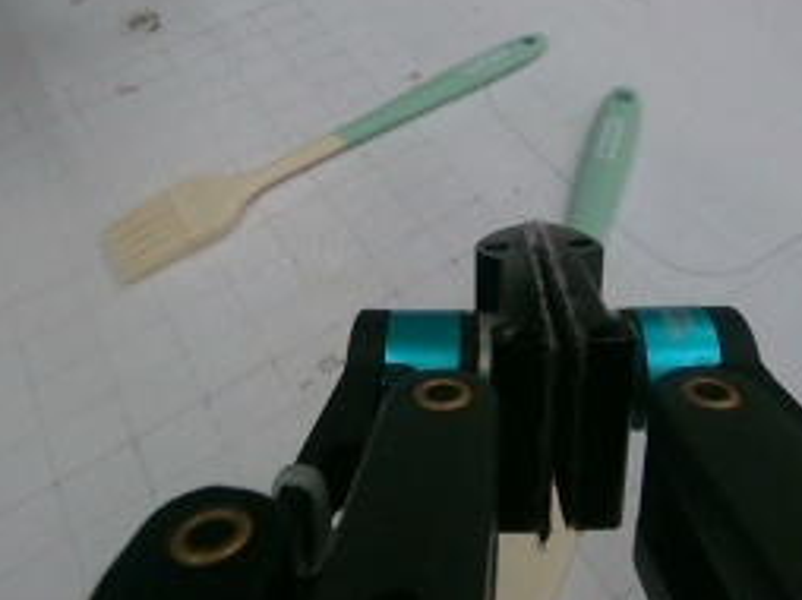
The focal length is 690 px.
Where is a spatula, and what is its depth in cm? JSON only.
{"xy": [187, 216], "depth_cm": 25.9}
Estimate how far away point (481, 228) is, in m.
0.25
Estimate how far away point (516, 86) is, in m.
0.30
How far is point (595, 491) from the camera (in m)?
0.08
